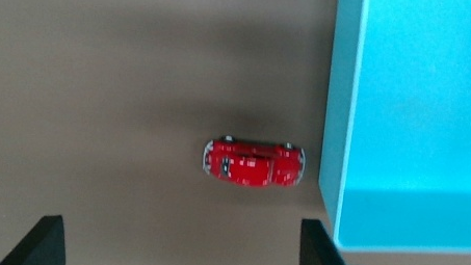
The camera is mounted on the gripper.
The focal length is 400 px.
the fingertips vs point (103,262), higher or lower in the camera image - Higher.
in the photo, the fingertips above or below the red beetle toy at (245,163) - Below.
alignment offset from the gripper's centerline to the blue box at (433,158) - Right 27.2 centimeters, down 6.4 centimeters.
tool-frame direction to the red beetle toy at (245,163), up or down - Down.
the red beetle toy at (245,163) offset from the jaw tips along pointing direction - 26.3 centimeters.
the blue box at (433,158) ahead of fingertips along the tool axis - 29.7 centimeters.
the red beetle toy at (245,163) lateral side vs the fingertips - Right.
